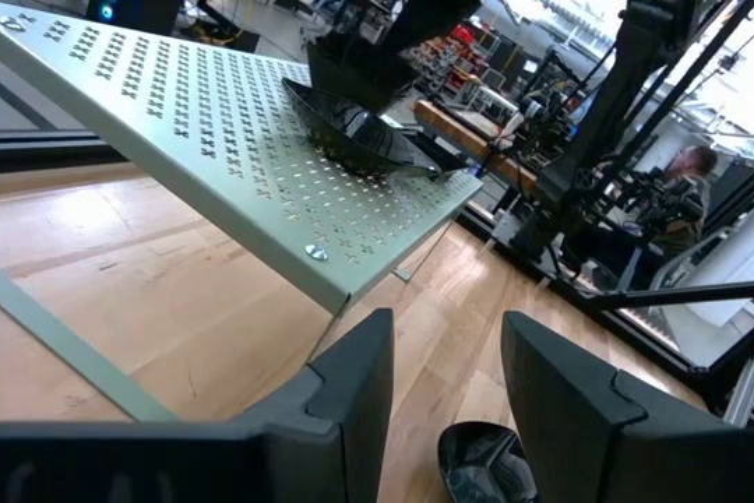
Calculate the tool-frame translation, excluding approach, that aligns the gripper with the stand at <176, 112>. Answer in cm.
13.1 centimeters to the left; 4.6 centimeters up.
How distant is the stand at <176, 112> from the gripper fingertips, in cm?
19.8 centimeters.
